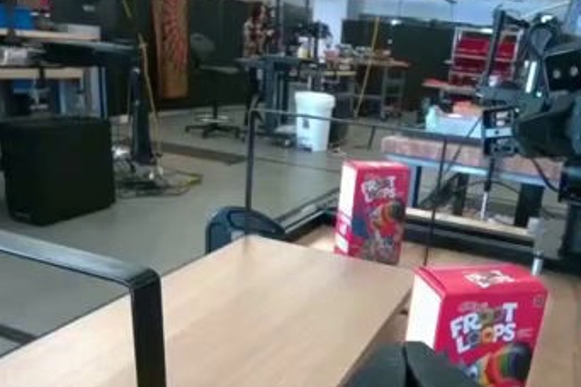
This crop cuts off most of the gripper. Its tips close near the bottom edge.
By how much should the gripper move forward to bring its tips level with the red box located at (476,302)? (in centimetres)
19.9cm

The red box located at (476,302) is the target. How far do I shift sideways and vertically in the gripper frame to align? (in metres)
0.058m right, 0.070m down

